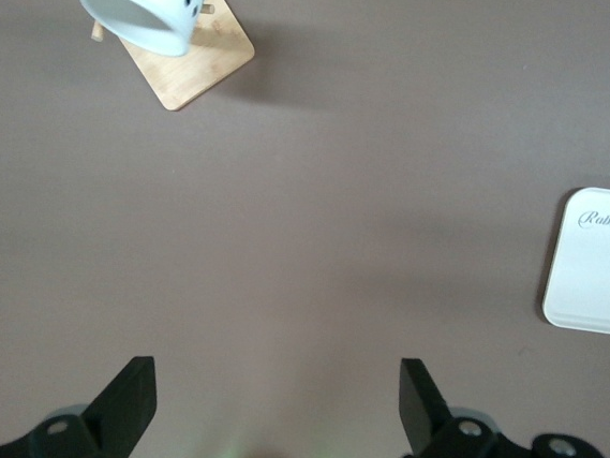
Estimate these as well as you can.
Query: How much distance separates the camera from the surface at [487, 268] (millimeters)?
Result: 653
Query: Please report the distance between the lens and the surface at [277, 439]. In millimeters, please.
Result: 716
Query: Let me check the distance from the surface at [274, 320] to the surface at [561, 195]. In millimeters, please.
Result: 485
Query: What is the depth value of the surface at [21, 367] (millimeters)?
Result: 713
Query: How far is it from the surface at [277, 439] over to the surface at [64, 318] (millimeters)?
Result: 415
